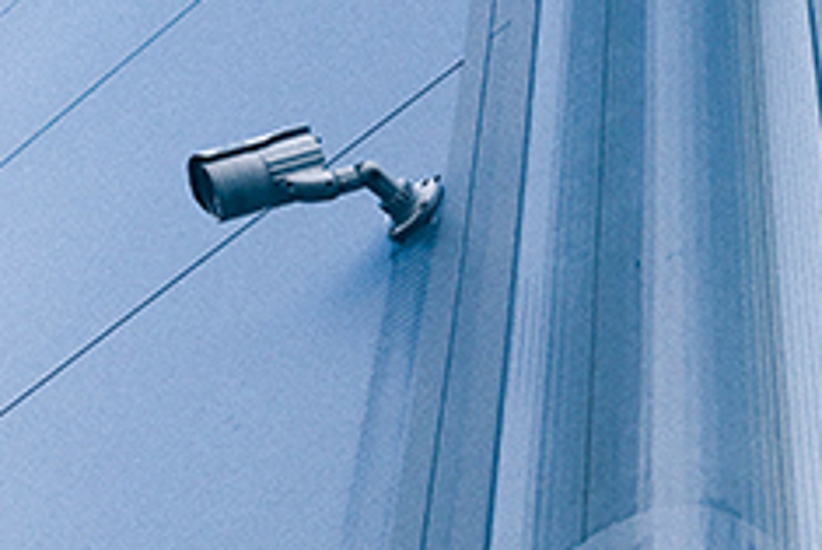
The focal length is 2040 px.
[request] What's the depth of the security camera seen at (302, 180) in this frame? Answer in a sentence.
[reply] The camera is separated from the security camera seen at (302, 180) by 7.2 feet.
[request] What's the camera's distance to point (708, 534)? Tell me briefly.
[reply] The camera is separated from point (708, 534) by 5.7 feet.
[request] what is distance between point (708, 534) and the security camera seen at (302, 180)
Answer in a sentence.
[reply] Taking depth into account, point (708, 534) and the security camera seen at (302, 180) are 2.3 feet apart.
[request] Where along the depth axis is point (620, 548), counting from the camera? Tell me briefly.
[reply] The photo places point (620, 548) at a depth of 5.7 feet.
